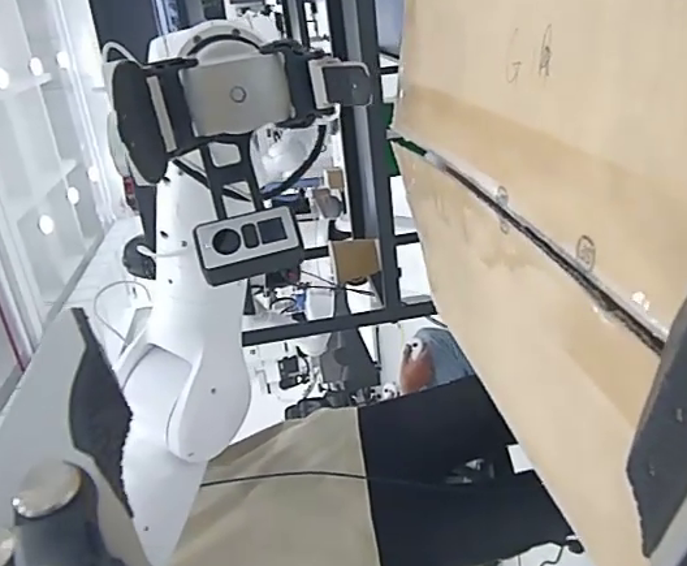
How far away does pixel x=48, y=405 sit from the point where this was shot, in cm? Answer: 10.0 centimetres
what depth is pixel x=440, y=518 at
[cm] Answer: 105.3 centimetres
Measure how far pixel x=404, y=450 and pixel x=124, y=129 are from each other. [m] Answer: 0.867 metres
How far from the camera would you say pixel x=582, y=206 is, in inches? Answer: 6.2 inches
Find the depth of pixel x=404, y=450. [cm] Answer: 106.7 centimetres
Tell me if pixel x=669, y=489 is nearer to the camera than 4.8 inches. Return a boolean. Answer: true
